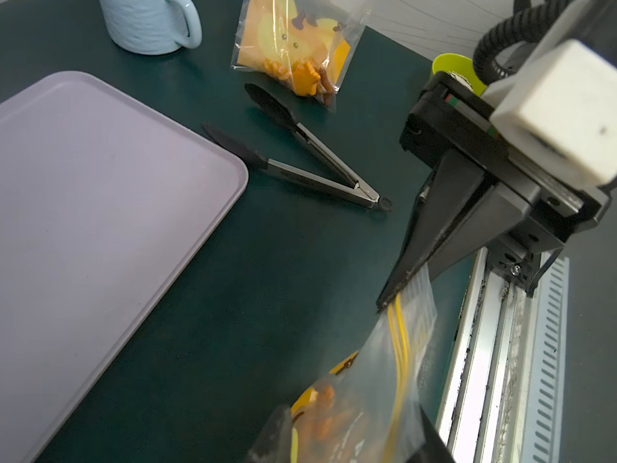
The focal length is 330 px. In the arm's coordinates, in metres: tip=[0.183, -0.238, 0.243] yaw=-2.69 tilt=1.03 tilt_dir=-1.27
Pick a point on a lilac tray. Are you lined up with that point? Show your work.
Lilac tray: at (53, 213)
Going straight down, the gripper lands at: (287, 440)
Error right in the image ≈ -0.249 m
Error up in the image ≈ 0.184 m
Image right, in the arm's axes = (cos(yaw), sin(yaw)) = (cos(-2.69), sin(-2.69)) = (-0.900, -0.436)
Image up, in the arm's axes = (-sin(yaw), cos(yaw)) = (0.436, -0.900)
Move = error right × image right + error up × image up = -0.249 × (-0.900, -0.436) + 0.184 × (0.436, -0.900) = (0.304, -0.057) m
Target = tip + move = (0.183, -0.238) + (0.304, -0.057) = (0.487, -0.295) m
Length of the move = √(0.304² + (-0.057)²) = 0.309 m
Lined up (within 0.02 m)? 0.309 ≥ 0.02, so no
